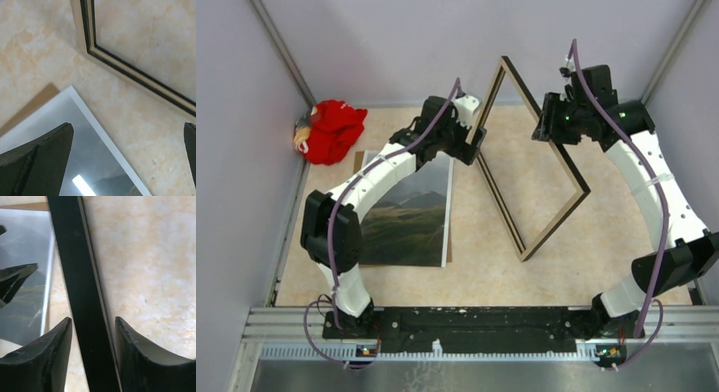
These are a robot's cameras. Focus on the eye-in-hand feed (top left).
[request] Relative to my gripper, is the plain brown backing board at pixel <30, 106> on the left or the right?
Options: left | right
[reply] left
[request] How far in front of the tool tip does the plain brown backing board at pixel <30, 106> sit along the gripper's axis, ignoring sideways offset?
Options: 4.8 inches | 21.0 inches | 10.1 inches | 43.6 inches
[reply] 4.8 inches
